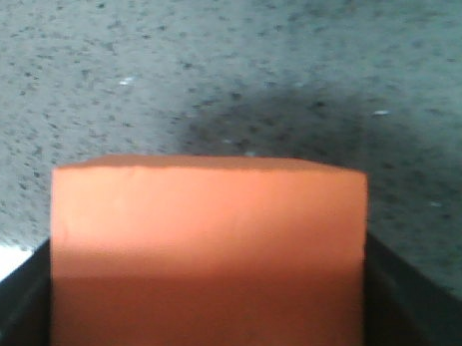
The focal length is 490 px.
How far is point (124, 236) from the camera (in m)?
0.083
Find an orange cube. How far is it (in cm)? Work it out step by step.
Pixel: (209, 256)
Edges: (51, 261), (362, 261)
Apparent size = 362 - 51 = 311 px
True size ≈ 5.3 cm
Distance = focal length · true size / apparent size = 490 · 5.3 / 311 = 8.4 cm
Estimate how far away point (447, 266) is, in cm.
18.0
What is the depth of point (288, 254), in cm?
8.3
